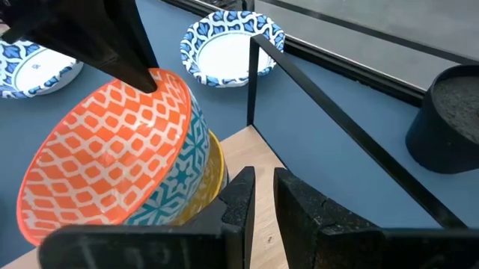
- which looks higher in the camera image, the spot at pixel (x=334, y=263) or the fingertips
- In the camera image, the fingertips appear higher than the spot at pixel (x=334, y=263).
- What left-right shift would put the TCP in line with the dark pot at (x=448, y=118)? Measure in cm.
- Estimate: 21.7 cm to the right.
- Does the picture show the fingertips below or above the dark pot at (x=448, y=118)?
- In the picture, the fingertips are below the dark pot at (x=448, y=118).
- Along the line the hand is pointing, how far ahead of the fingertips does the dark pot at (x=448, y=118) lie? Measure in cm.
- Estimated 16.1 cm.
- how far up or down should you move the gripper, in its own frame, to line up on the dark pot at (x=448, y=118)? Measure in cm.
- Move 2.0 cm down.
